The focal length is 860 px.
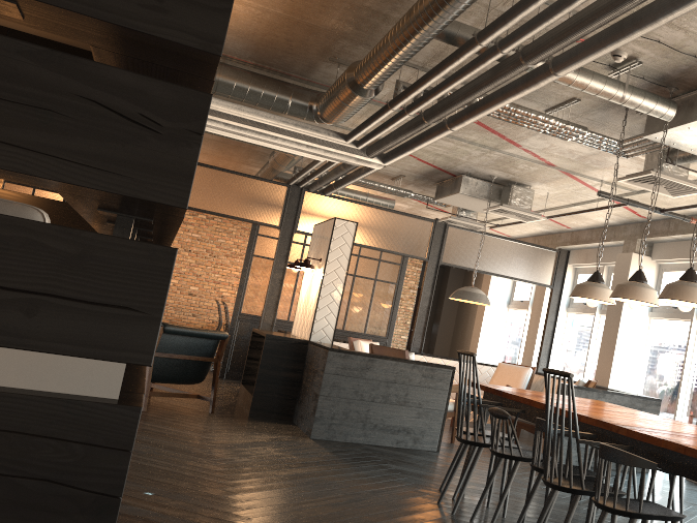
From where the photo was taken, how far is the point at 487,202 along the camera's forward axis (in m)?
11.0

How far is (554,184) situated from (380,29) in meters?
4.39

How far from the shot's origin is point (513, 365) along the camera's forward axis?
11.5 metres

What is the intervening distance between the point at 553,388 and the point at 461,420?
4.78 ft

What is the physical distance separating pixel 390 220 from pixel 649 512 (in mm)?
9241

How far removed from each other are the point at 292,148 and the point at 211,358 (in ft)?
7.27

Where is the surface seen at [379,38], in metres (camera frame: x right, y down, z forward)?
(0.22, -1.58, 6.55)

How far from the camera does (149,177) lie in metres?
2.36

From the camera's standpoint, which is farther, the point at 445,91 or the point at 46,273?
the point at 445,91

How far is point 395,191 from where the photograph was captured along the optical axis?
12035 millimetres

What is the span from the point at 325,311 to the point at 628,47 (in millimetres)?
4993

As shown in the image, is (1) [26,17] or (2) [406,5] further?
(2) [406,5]

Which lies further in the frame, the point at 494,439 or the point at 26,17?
the point at 494,439

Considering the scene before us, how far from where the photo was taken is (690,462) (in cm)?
371

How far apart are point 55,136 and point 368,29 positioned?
4.36m

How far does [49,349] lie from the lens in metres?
2.31

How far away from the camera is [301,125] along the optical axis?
8546mm

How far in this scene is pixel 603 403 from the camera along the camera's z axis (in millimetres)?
6576

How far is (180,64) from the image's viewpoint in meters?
2.60

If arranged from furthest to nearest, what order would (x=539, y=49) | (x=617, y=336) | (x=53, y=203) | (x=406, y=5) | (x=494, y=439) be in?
(x=617, y=336)
(x=53, y=203)
(x=406, y=5)
(x=494, y=439)
(x=539, y=49)

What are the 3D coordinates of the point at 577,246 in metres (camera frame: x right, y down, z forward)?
(3.45, -0.27, 13.42)

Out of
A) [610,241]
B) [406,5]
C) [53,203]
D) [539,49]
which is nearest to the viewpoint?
[539,49]

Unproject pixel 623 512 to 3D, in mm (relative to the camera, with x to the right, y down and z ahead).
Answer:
(1156, 1116, 3648)
